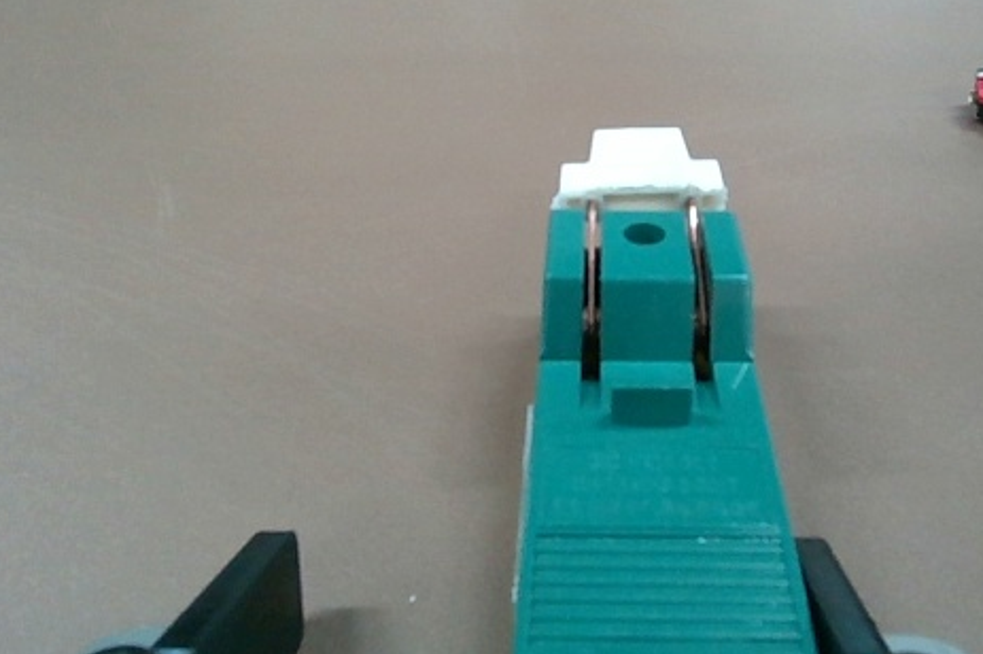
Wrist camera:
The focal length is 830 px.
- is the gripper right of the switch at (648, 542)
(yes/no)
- no
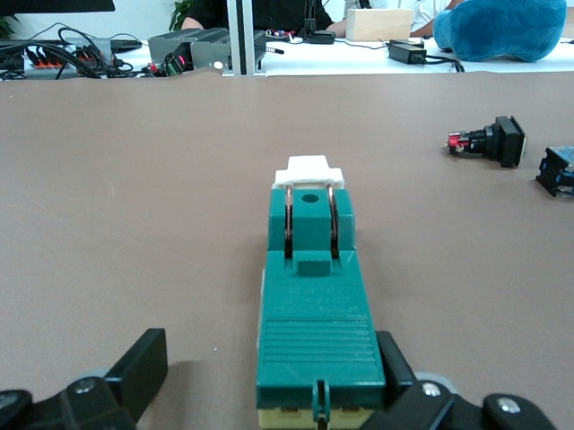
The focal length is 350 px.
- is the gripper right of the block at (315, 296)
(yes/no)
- no
